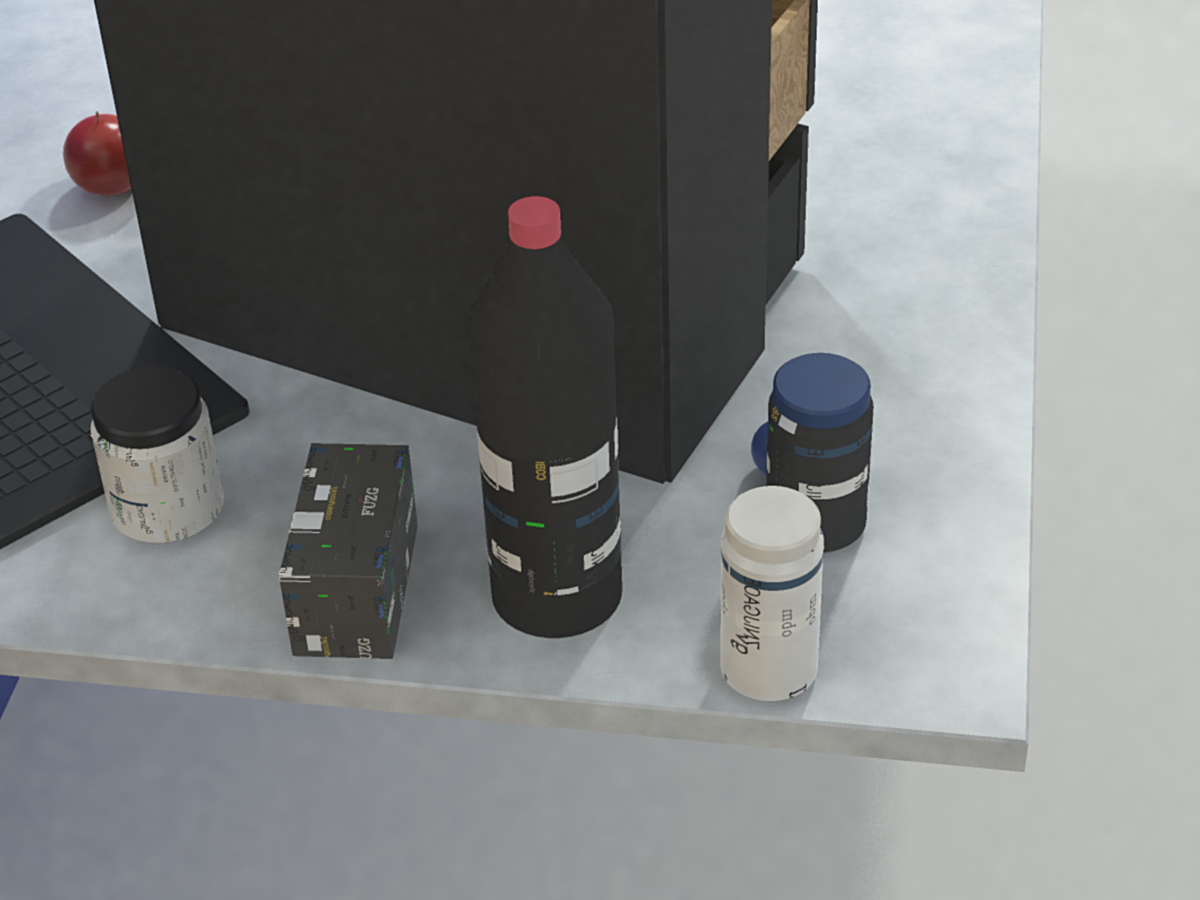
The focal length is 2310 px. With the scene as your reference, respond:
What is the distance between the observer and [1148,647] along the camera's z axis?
271.9cm

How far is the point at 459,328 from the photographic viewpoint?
5.326 feet

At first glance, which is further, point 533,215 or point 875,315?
point 875,315

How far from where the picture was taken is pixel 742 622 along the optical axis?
1424 mm

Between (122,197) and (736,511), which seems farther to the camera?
(122,197)

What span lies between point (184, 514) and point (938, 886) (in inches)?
46.33

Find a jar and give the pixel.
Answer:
(771,593)

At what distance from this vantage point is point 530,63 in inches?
56.85

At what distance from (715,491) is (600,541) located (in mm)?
166

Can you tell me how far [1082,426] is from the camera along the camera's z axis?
3.018 metres

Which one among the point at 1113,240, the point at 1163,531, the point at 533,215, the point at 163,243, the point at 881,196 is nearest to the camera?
the point at 533,215

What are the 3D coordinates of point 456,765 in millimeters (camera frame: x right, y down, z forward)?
(-162, 357, 2615)

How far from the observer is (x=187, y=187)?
1663 millimetres

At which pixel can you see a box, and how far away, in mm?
[349,551], 1475 mm

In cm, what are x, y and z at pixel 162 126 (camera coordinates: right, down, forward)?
(-30.9, -22.9, 163.6)

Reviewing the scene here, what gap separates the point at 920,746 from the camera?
1454 millimetres

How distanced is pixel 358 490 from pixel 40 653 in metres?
0.237

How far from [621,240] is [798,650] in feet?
0.951

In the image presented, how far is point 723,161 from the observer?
5.050 feet
